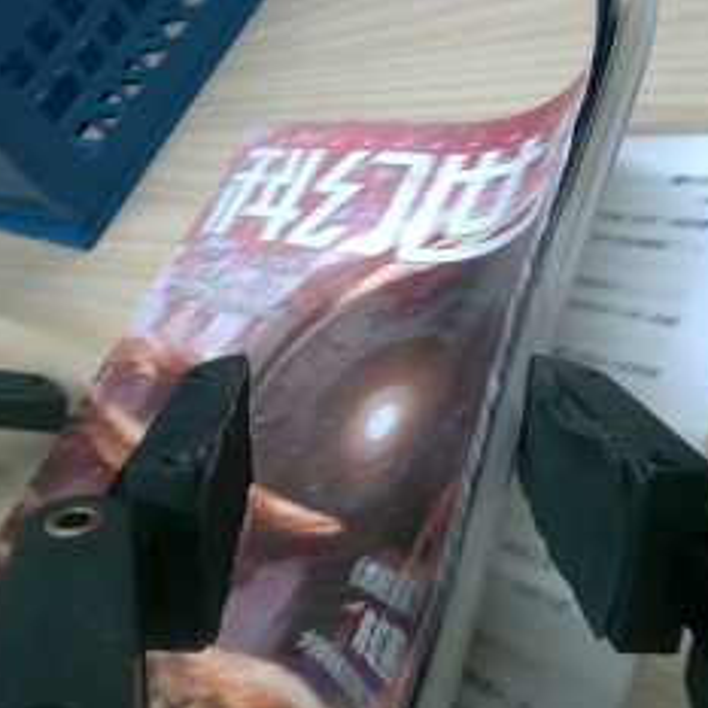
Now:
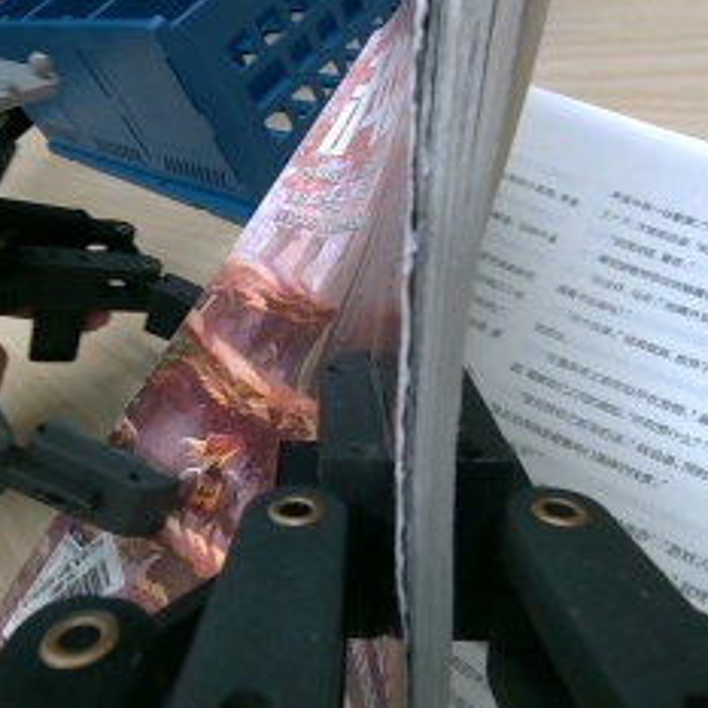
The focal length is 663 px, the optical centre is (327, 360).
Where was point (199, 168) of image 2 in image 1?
[18, 198]
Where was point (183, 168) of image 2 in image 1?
[6, 200]
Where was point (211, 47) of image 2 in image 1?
out of view
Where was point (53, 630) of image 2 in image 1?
on the gripper
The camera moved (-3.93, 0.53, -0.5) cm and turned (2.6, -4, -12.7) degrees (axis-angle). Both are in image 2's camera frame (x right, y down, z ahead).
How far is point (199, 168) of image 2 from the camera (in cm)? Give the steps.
Same point in image 1: (18, 198)
Lens distortion: small
With the camera's turn undone = (18, 198) rotated by (-2.6, 4, 12.7) degrees = (113, 177)
Disparity in x = 113 - 199 = -86 px
Pixels from centre = 113 - 327 = -214 px
Depth = (focal length * move right - pixels from centre * move ahead) / disparity = (663 * (-3.93) - (-214) * (-0.5)) / (-86) = (-2605.59 - 107) / (-86) = -2712.59 / (-86) = 31.5 cm
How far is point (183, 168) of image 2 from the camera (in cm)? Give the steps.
Same point in image 1: (6, 200)
Lens distortion: small
With the camera's turn undone = (6, 200) rotated by (-2.6, 4, 12.7) degrees = (102, 177)
Disparity in x = 102 - 183 = -81 px
Pixels from centre = 102 - 327 = -225 px
Depth = (focal length * move right - pixels from centre * move ahead) / disparity = (663 * (-3.93) - (-225) * (-0.5)) / (-81) = (-2605.59 - 112.5) / (-81) = -2718.09 / (-81) = 33.6 cm
